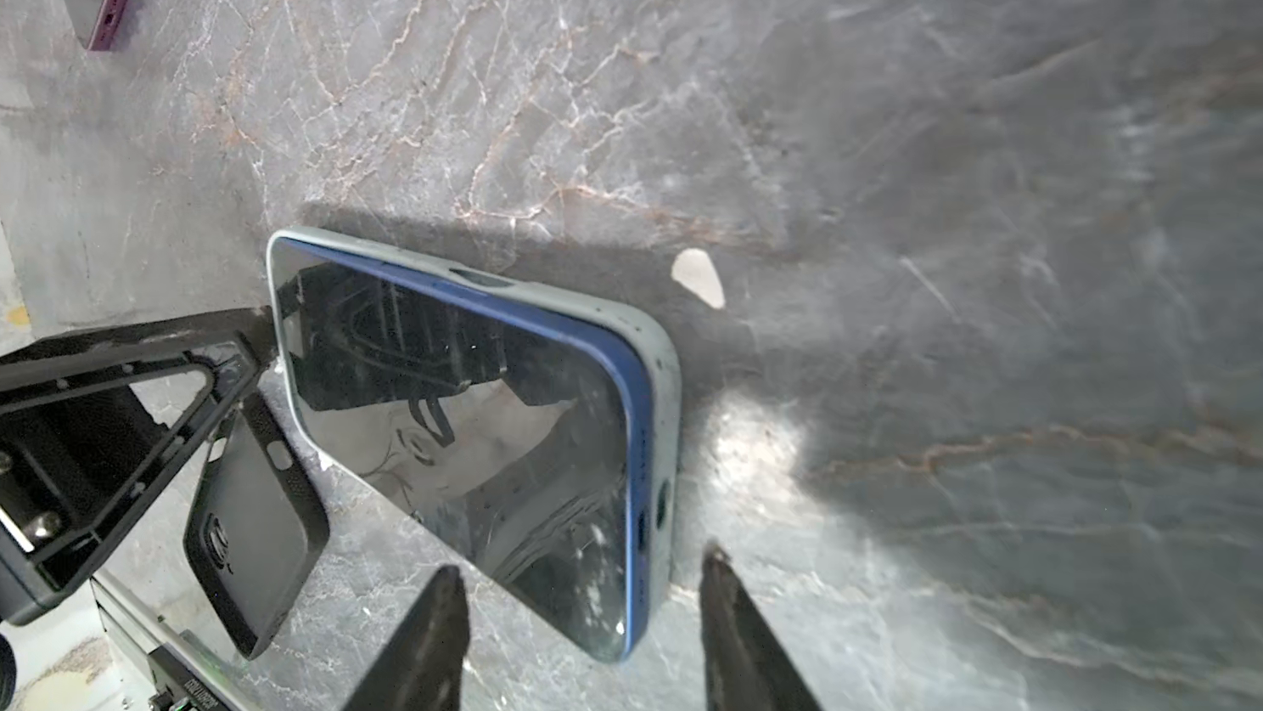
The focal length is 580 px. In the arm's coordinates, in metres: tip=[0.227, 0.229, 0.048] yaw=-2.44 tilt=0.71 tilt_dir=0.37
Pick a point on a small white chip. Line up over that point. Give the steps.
Small white chip: pixel (698, 275)
Going straight down, the gripper lands at: (650, 521)
Error right in the picture ≈ 0.000 m
Error up in the picture ≈ 0.043 m
Picture right, in the arm's axes = (cos(yaw), sin(yaw)) = (cos(-2.44), sin(-2.44)) = (-0.764, -0.645)
Picture up, in the arm's axes = (-sin(yaw), cos(yaw)) = (0.645, -0.764)
Move = error right × picture right + error up × picture up = 0.000 × (-0.764, -0.645) + 0.043 × (0.645, -0.764) = (0.028, -0.033) m
New position = tip + move = (0.227, 0.229) + (0.028, -0.033) = (0.255, 0.196) m
Distance to move = √(0.028² + (-0.033)²) = 0.043 m
Lined up to begin with (within 0.02 m)? 0.043 ≥ 0.02, so no
